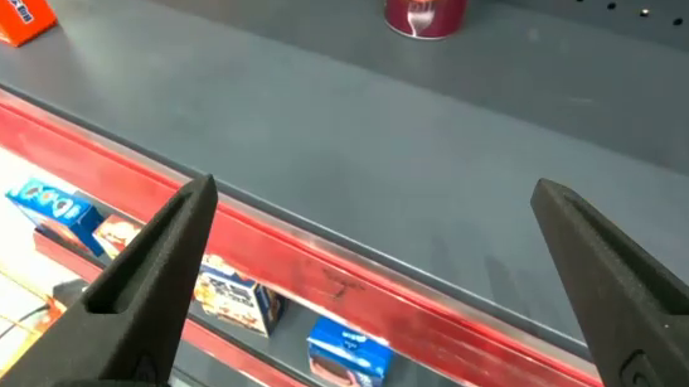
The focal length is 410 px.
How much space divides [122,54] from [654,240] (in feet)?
1.100

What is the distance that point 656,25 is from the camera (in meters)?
0.313

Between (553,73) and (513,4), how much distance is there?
10.4cm

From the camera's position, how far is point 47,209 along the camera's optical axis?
0.582 meters

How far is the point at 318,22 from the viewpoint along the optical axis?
31.1cm

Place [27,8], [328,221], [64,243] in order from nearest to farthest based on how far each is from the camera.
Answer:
[328,221] < [27,8] < [64,243]

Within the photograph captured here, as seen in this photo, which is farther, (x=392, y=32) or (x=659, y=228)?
(x=392, y=32)

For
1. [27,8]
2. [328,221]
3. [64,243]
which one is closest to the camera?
[328,221]

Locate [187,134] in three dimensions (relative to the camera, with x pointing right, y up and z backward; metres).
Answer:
(-0.089, 0.034, -0.235)

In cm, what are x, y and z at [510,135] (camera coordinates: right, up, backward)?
(9.6, 3.3, -23.8)

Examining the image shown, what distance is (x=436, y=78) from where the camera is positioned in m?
0.268

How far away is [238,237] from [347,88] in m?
0.113

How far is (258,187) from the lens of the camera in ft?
0.700

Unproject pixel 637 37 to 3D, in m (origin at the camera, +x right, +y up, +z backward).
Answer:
(0.224, 0.119, -0.312)

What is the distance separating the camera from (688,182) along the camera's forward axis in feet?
0.729

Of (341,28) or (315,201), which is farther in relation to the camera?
(341,28)

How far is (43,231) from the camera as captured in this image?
0.642 metres

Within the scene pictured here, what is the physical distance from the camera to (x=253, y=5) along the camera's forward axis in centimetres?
32.7

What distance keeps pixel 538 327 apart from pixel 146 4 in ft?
1.151

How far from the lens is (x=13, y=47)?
0.933ft

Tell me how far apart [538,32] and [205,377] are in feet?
2.907

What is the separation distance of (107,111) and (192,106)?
0.051m
